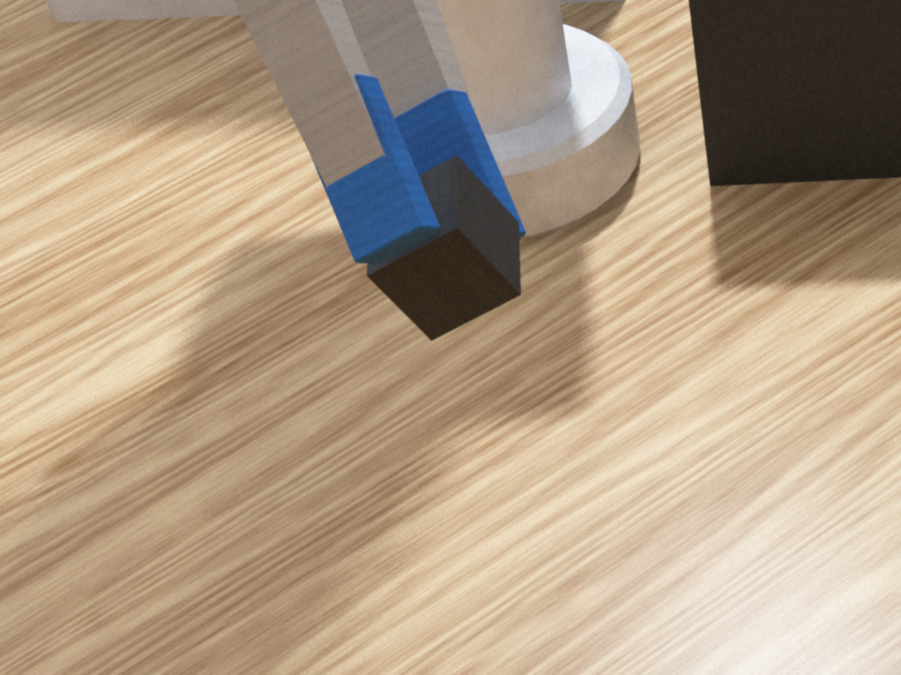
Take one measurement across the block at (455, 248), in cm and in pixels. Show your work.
True span ≈ 3.2 cm
Opposite edges: (395, 304), (502, 205)
Span in the image = √((502 − 395)² + (304 − 205)²) = 146 px
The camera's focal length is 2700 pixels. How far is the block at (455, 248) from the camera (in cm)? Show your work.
Depth = focal length × true span / span in the image = 2700 × 3.2 / 146 = 59.2 cm
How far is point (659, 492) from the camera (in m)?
0.84
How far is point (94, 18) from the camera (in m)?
1.13
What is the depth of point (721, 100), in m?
0.95
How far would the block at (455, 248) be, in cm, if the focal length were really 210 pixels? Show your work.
Depth = focal length × true span / span in the image = 210 × 3.2 / 146 = 4.6 cm
